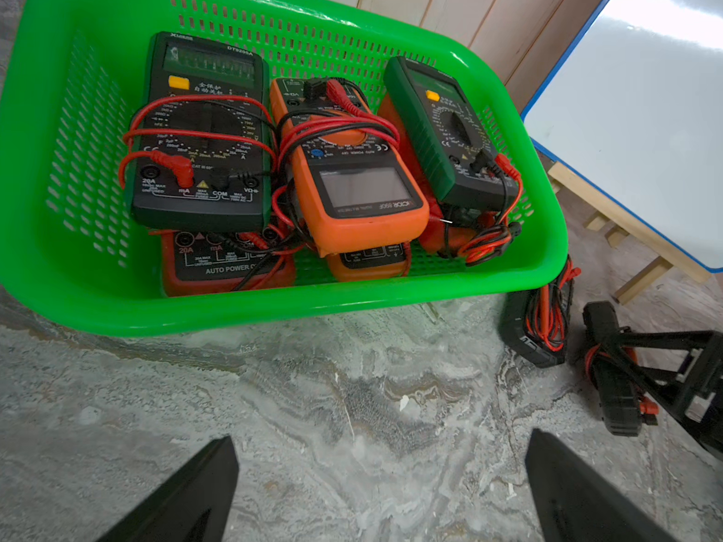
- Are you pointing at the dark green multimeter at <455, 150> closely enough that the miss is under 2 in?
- nope
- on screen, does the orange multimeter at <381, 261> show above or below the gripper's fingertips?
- above
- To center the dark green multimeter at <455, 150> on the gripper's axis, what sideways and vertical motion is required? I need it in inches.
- right by 2.3 in, up by 2.2 in
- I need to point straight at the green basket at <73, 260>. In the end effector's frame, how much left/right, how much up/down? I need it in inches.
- left by 6.3 in, up by 0.8 in
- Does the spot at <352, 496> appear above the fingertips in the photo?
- nope
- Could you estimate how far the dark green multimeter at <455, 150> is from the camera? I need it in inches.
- 9.8 in
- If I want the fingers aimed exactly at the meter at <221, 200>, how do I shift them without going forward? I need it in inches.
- left by 3.9 in, up by 1.5 in
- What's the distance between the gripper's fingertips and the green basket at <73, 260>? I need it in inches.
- 7.2 in
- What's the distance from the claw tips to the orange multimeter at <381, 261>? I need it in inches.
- 7.1 in
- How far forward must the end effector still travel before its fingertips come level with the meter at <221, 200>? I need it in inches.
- 5.0 in
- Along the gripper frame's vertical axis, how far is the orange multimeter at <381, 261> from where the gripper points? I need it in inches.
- down by 1.0 in
